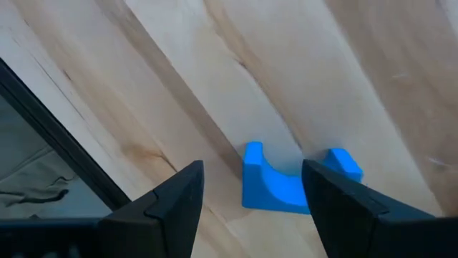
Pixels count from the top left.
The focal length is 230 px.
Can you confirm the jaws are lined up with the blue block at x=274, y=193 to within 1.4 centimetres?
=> No
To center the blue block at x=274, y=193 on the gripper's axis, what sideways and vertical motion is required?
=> Right 1.2 centimetres and down 2.3 centimetres
